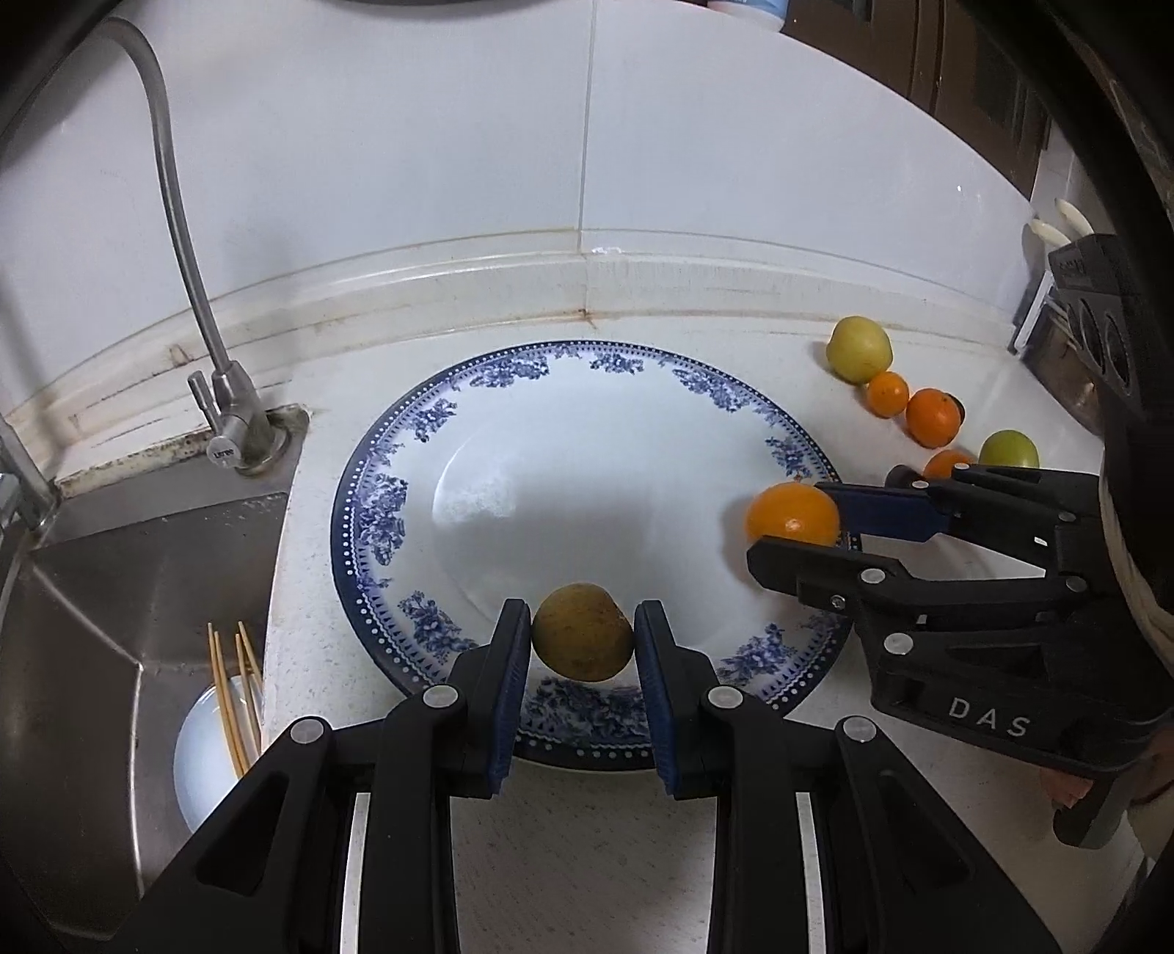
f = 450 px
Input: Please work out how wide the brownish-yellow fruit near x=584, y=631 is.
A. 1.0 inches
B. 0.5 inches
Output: A
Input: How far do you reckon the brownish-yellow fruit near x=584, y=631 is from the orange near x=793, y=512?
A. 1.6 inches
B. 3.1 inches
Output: B
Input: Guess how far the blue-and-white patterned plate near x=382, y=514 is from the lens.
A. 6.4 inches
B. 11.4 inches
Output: A
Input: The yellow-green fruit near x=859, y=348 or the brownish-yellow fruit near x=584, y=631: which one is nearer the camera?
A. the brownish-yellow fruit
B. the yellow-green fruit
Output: A
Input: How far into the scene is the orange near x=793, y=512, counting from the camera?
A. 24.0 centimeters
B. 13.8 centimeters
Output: B
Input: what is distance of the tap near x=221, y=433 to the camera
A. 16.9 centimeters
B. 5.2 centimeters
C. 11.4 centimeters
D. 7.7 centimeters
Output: A
